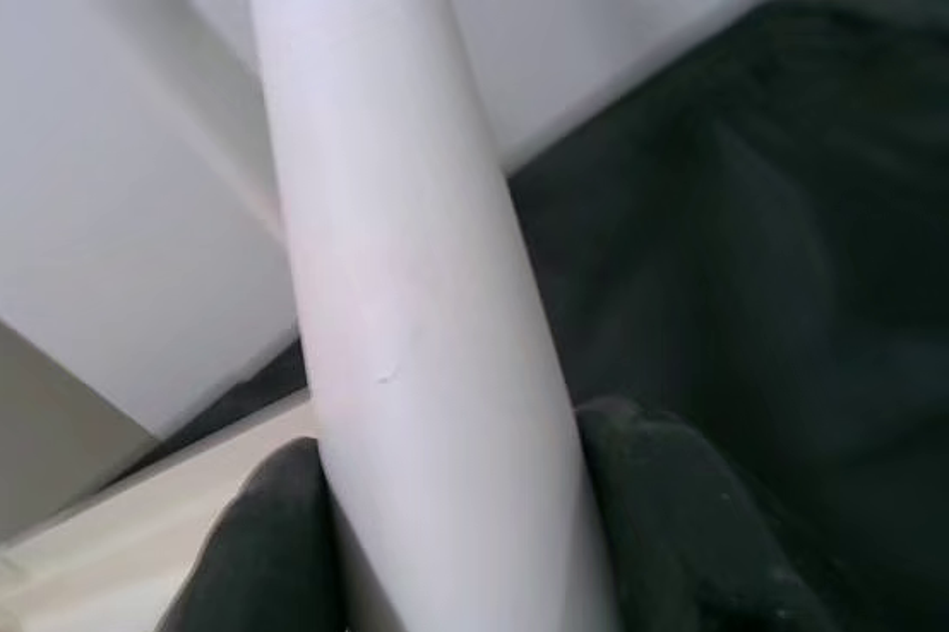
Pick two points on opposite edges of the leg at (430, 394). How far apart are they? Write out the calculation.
Actual span ≈ 3.0 cm
Edge pixels: (315, 411), (561, 375)
Span in pixels = √((561 − 315)² + (411 − 375)²) = 249 px
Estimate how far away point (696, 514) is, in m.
0.063
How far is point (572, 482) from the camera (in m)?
0.076
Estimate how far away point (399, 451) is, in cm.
7.4
